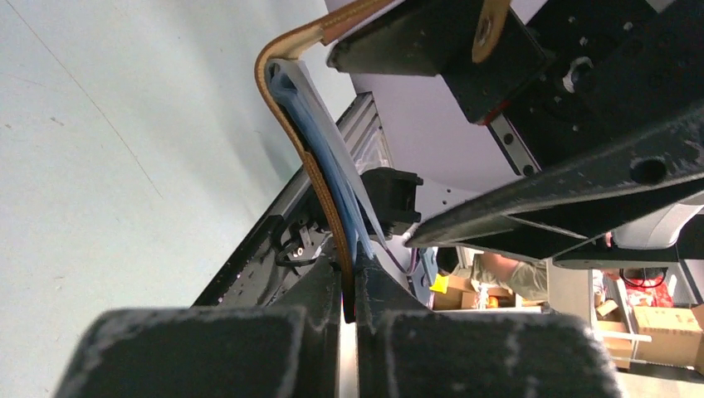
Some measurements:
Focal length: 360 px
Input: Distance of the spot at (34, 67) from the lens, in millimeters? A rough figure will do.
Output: 233 mm.
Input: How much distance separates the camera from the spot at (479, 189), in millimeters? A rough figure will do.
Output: 779 mm.
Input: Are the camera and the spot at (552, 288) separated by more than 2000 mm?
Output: No.
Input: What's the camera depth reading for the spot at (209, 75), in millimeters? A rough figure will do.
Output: 362 mm.
